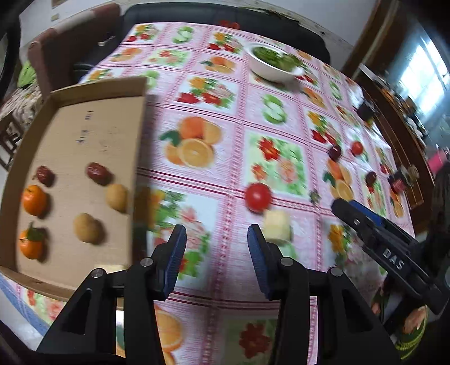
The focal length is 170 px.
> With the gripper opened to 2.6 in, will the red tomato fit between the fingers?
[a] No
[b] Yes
b
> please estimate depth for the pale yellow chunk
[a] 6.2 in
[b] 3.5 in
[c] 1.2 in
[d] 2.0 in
a
